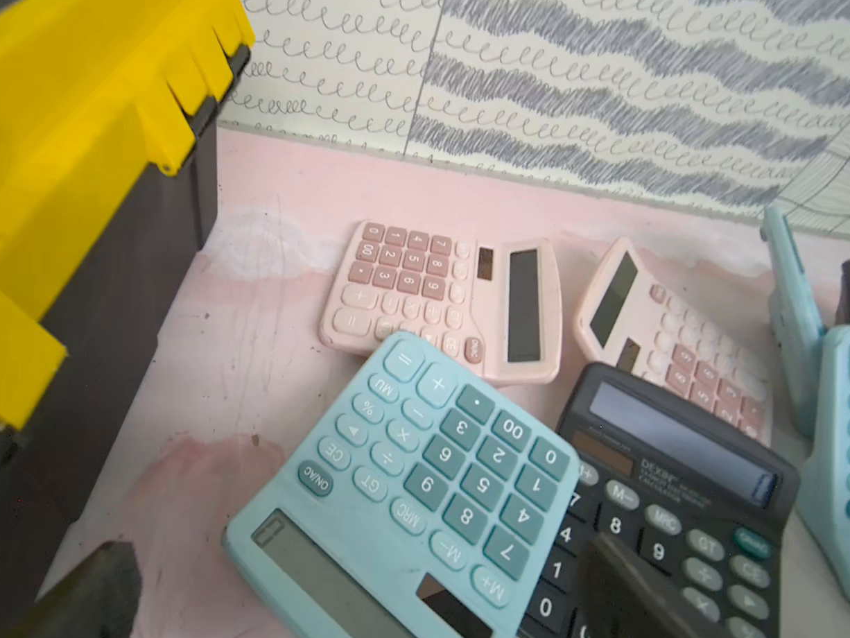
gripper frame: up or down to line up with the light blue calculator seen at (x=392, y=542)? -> down
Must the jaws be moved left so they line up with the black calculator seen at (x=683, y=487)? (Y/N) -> N
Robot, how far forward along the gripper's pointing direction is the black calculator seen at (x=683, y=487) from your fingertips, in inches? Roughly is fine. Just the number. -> 5
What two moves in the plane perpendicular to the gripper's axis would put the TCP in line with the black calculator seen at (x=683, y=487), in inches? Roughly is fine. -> right by 7, down by 4
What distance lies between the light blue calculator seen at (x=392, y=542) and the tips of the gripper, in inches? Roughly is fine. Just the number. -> 5
